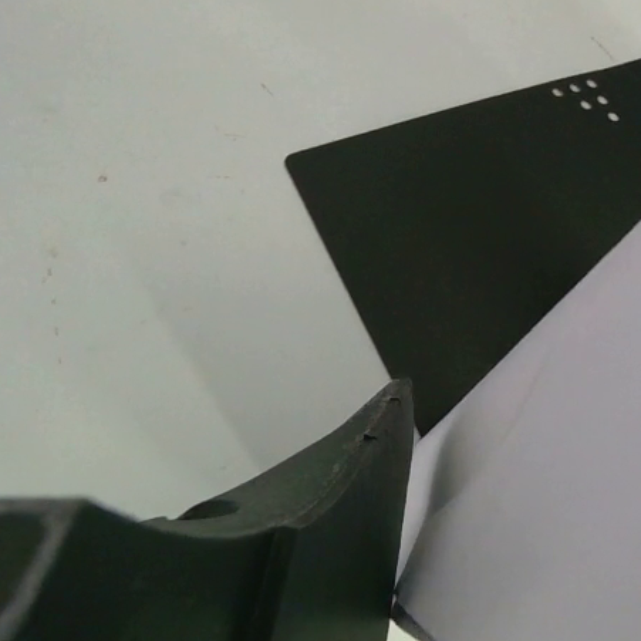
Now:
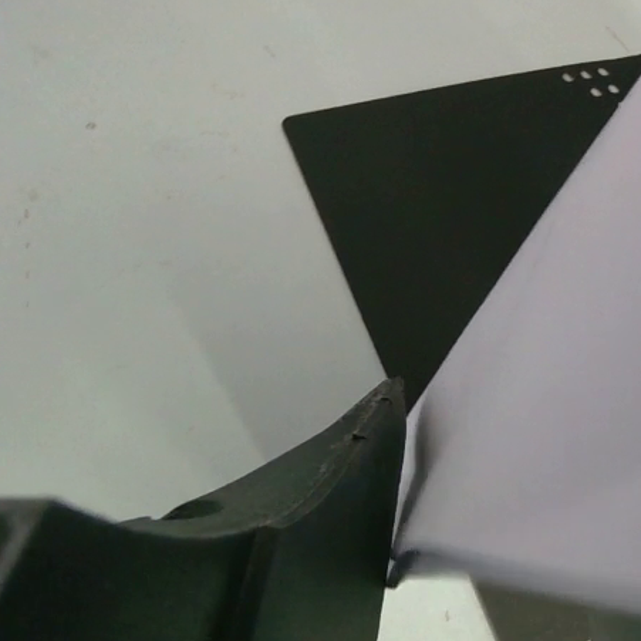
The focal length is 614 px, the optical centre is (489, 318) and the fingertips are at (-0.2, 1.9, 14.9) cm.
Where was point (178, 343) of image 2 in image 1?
[202, 384]
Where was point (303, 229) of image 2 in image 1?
[314, 267]
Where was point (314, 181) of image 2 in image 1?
[321, 218]
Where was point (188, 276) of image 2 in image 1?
[208, 320]
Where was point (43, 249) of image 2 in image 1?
[68, 304]
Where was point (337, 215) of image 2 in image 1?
[345, 249]
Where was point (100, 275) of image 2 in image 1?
[124, 325]
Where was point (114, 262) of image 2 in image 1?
[136, 311]
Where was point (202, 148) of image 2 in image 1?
[210, 193]
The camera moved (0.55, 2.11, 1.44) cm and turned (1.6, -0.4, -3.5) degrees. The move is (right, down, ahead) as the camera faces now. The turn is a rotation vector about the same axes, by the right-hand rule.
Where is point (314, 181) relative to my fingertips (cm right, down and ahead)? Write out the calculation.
Same point in image 1: (321, 218)
Lens distortion: small
Without the rotation = (321, 218) rotated by (-1.6, 0.4, 3.5) degrees = (332, 226)
Disparity in y = 226 - 181 = 45 px
Pixels from centre = 226 - 318 = -92 px
Depth = (focal length × move down - pixels from centre × move ahead) / disparity = (614 × 2.11 - (-92) × 1.44) / 45 = (1295.54 - (-132.48)) / 45 = 1428.02 / 45 = 31.7 cm
Right of the camera = (x - centre x) × depth / focal length = (314 - 489) × 31.7 / 614 = -9.0 cm
Down from the camera = (y - centre y) × depth / focal length = (181 - 318) × 31.7 / 614 = -7.1 cm
Offset = (right, down, depth) - fingertips = (-9.0, -7.1, 31.7) - (-0.2, 1.9, 14.9) = (-8.8, -9.0, 16.8) cm
Would the fingertips close on that exact spot? no
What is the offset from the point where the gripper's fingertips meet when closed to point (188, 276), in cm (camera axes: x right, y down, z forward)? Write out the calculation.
Same point in image 1: (208, 320)
Lens distortion: small
Without the rotation = (208, 320) rotated by (-1.6, 0.4, 3.5) degrees = (213, 320)
Disparity in y = 320 - 276 = 44 px
Pixels from centre = 320 - 318 = 2 px
Depth = (focal length × move down - pixels from centre × move ahead) / disparity = (614 × 2.11 - 2 × 1.44) / 44 = (1295.54 - 2.88) / 44 = 1292.66 / 44 = 29.4 cm
Right of the camera ≈ -14.6 cm
Down from the camera ≈ -2.1 cm
Offset = (right, down, depth) - fingertips = (-14.6, -2.1, 29.4) - (-0.2, 1.9, 14.9) = (-14.4, -4.0, 14.5) cm
Would the fingertips close on that exact spot? no
